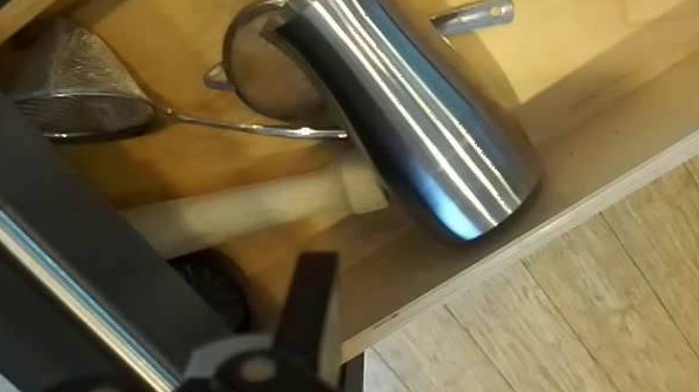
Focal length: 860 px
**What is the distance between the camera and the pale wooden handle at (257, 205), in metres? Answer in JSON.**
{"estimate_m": 0.536}

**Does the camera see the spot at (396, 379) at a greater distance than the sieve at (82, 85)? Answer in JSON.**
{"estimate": true}

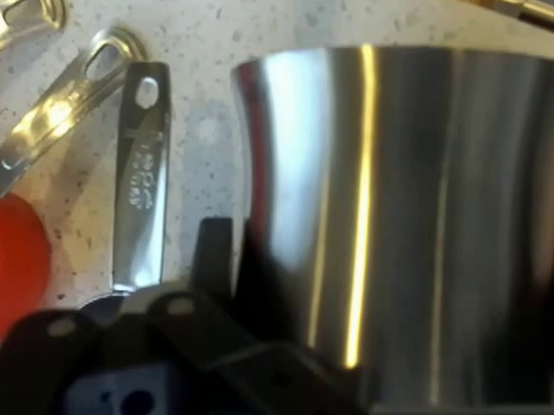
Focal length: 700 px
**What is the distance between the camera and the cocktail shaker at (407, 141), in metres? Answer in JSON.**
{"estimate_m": 0.119}

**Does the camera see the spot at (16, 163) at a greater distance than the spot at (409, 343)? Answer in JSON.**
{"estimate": true}

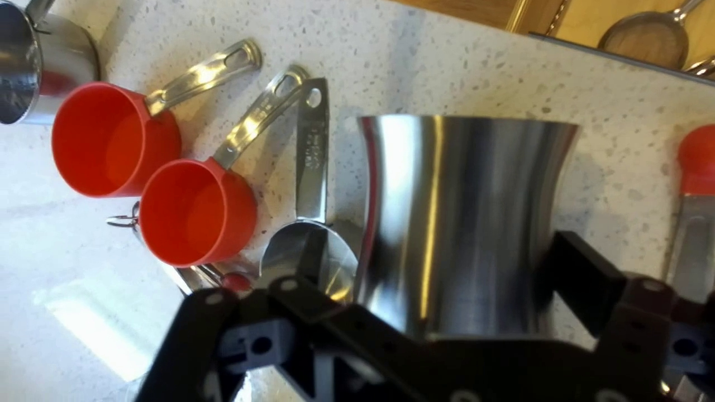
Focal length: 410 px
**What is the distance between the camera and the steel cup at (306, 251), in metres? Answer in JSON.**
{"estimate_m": 0.138}

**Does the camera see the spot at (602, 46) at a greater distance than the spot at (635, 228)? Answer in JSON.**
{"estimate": true}

